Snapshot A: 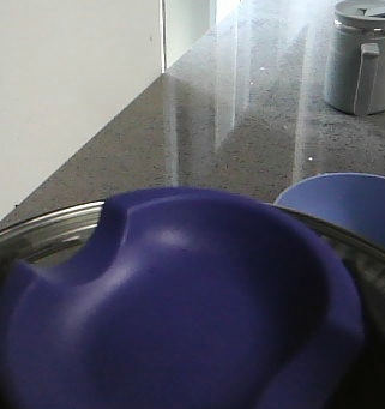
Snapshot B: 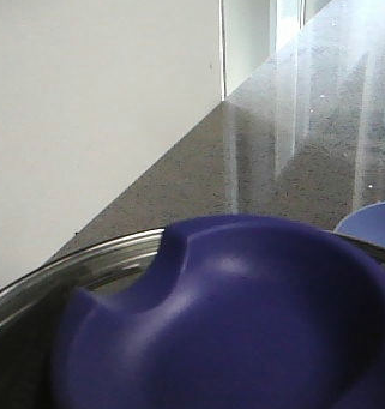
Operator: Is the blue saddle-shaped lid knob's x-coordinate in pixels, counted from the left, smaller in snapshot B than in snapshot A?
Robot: No
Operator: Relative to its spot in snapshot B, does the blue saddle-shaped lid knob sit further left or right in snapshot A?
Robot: Left
